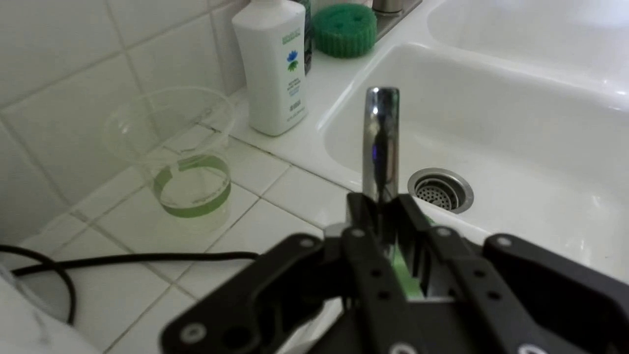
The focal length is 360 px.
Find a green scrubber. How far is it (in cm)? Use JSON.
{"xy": [345, 30], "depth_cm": 54.1}
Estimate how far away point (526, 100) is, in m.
0.61
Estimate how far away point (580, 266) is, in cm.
10.8
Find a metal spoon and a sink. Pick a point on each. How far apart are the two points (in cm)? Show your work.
Metal spoon: pixel (381, 142), depth ≈ 16.3 cm
Sink: pixel (520, 128), depth ≈ 63.7 cm
Difference across the image ≈ 34.0 cm
Depth difference = 63.7 − 16.3 = 47.4 cm
Distance = √(difference across the image² + depth difference²) = √(34.0² + 47.4²) = 58.3 cm
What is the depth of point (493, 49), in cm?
94.1
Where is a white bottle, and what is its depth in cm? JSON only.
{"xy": [275, 68], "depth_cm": 36.7}
